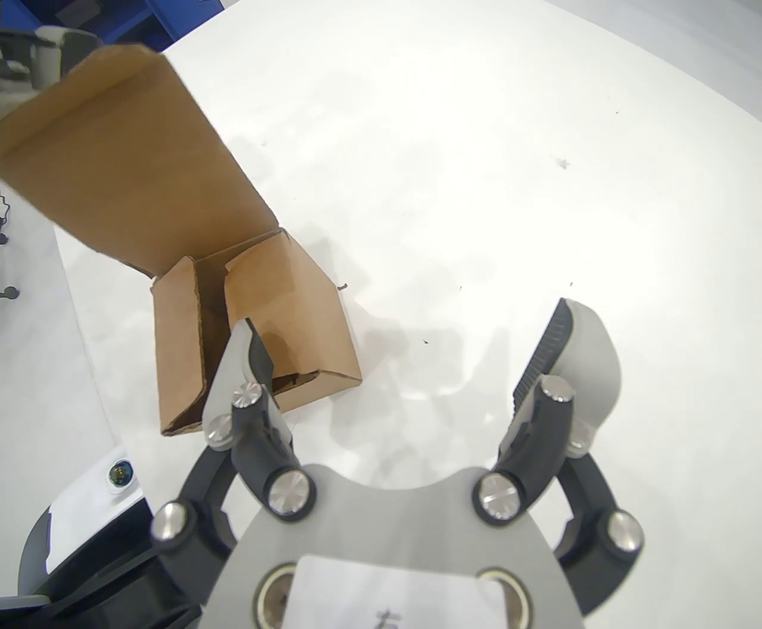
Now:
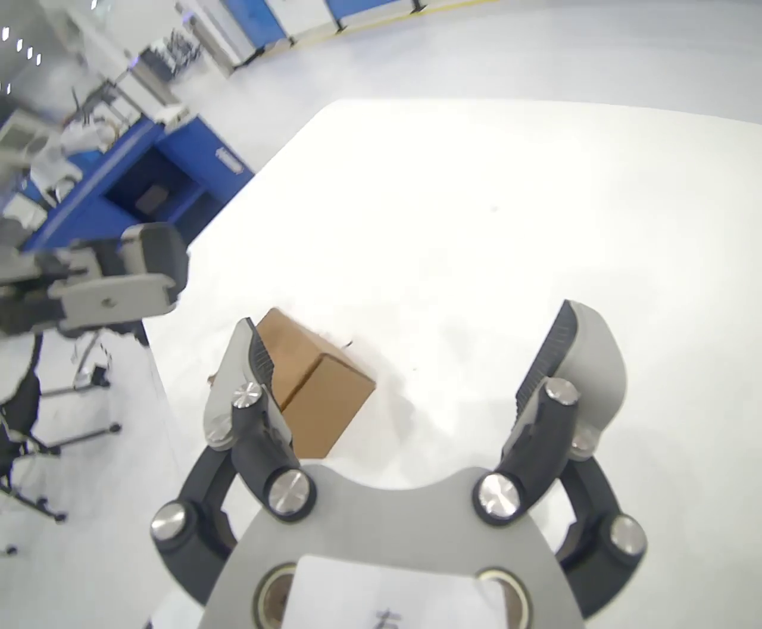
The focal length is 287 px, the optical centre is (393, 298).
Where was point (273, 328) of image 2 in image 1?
[256, 253]
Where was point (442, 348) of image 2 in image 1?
[463, 322]
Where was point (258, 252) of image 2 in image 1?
[223, 118]
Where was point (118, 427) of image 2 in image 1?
[16, 293]
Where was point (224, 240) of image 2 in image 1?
hidden
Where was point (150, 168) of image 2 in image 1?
out of view
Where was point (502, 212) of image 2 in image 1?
[570, 171]
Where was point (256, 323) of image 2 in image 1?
hidden
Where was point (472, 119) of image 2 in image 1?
[556, 32]
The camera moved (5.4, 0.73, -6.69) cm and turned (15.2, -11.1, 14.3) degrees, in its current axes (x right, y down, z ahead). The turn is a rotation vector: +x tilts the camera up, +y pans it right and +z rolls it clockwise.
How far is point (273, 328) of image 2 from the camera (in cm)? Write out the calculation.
Same point in image 1: (256, 253)
Lens distortion: small
With the camera's turn undone = (256, 253) rotated by (-15.2, 11.1, -14.3) degrees = (321, 356)
Shift in x = 321 - 273 = 48 px
Pixels from centre = 321 - 393 = -72 px
Depth = (focal length * move right - pixels from centre * move ahead) / shift = (287 * 5.4 - (-72) * (-6.69)) / 48 = (1549.8 - 481.68) / 48 = 1068.12 / 48 = 22.3 cm
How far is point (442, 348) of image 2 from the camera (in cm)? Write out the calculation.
Same point in image 1: (463, 322)
Lens distortion: small
With the camera's turn undone = (463, 322) rotated by (-15.2, 11.1, -14.3) degrees = (546, 378)
Shift in x = 546 - 442 = 104 px
Pixels from centre = 546 - 393 = 153 px
Depth = (focal length * move right - pixels from centre * move ahead) / shift = (287 * 5.4 - 153 * (-6.69)) / 104 = (1549.8 - (-1023.57)) / 104 = 2573.37 / 104 = 24.7 cm
